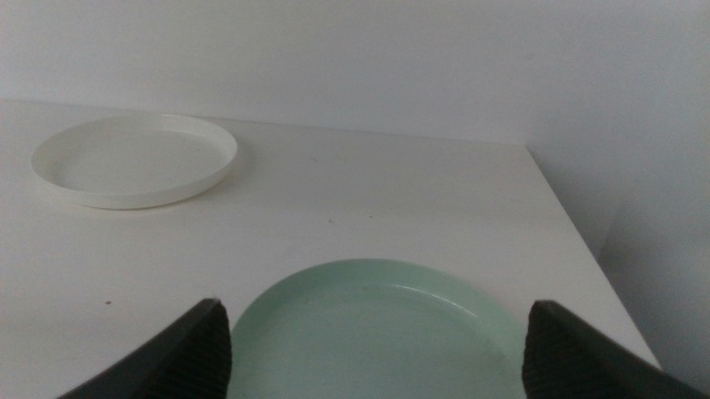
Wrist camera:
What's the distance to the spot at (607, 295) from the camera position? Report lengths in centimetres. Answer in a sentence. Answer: As far as I can tell, the spot at (607, 295) is 39.5 cm from the camera.
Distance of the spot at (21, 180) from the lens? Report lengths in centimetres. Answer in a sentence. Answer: The spot at (21, 180) appears at a camera distance of 47.2 cm.
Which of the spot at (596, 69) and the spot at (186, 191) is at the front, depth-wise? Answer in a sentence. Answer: The spot at (596, 69) and the spot at (186, 191) differ in depth, and the closer of them is the spot at (186, 191).
